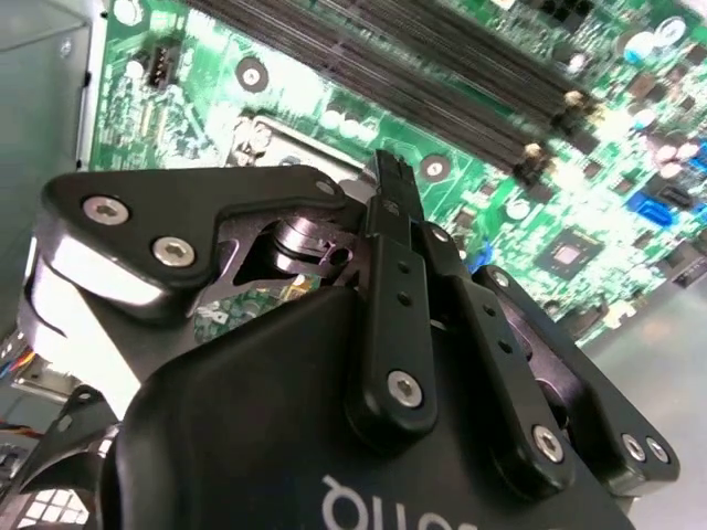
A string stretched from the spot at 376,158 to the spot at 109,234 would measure 10.2 cm.
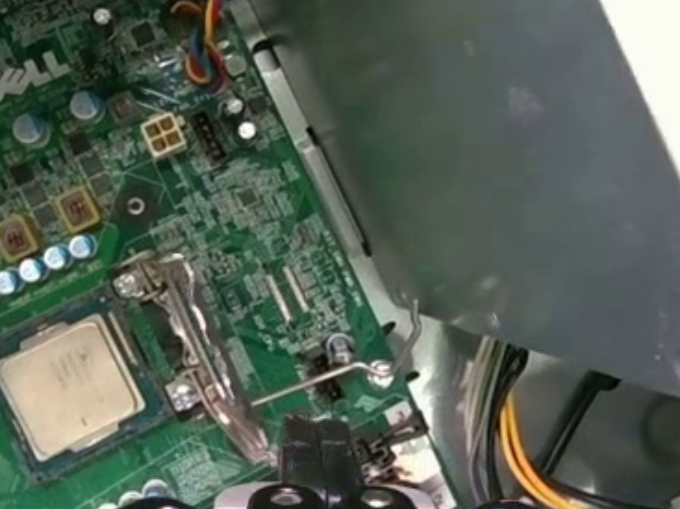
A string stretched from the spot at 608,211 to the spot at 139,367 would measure 14.5 cm.
